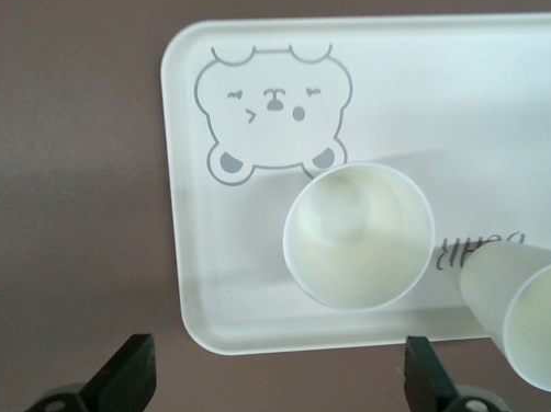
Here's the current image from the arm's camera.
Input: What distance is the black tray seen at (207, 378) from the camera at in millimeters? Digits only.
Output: no black tray visible
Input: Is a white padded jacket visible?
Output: nope
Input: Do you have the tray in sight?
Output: yep
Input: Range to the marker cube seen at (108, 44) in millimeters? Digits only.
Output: can't see any marker cube
